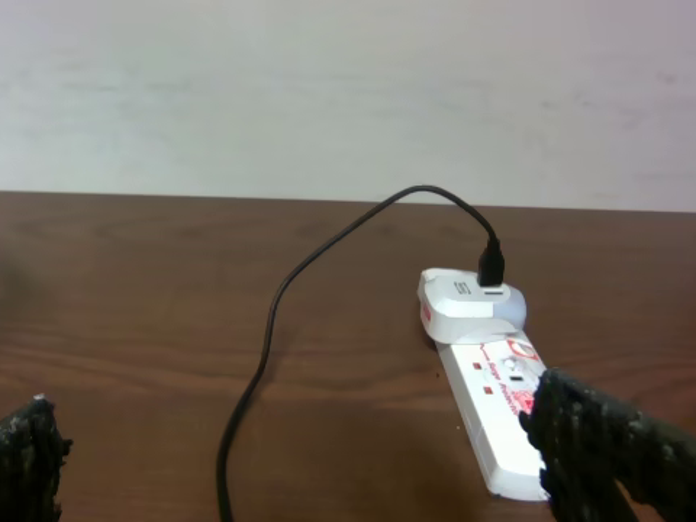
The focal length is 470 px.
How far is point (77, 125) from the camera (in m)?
0.595
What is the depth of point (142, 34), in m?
0.536
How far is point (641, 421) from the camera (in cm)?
6.8
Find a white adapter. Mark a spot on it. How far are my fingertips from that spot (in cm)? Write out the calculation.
Where the fingertips would meet: at (277, 431), depth ~ 9.5 cm
White adapter: at (474, 316), depth ~ 32.1 cm
Ahead = object depth - fingertip depth = 32.1 - 9.5 = 22.6 cm
Right of the fingertips ~ 13.5 cm
Down from the fingertips ~ 0.5 cm
Distance = sqrt(ahead**2 + right**2 + down**2) = sqrt(22.6**2 + 13.5**2 + 0.5**2) = 26.3 cm
